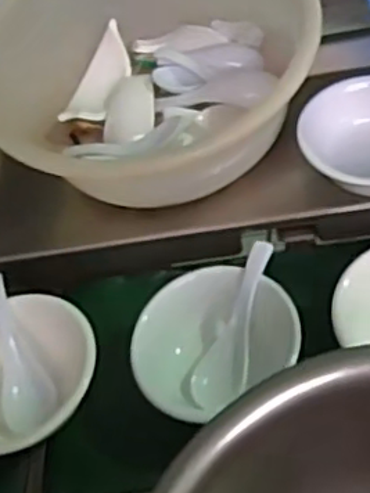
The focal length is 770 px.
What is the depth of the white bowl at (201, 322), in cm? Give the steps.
Endpoints: (137, 386), (285, 290)
True size ≈ 12.3 cm
Apparent size = √((285 − 137)² + (386 − 290)²) = 176 px
Distance = focal length × true size / apparent size = 770 × 12.3 / 176 = 53.8 cm
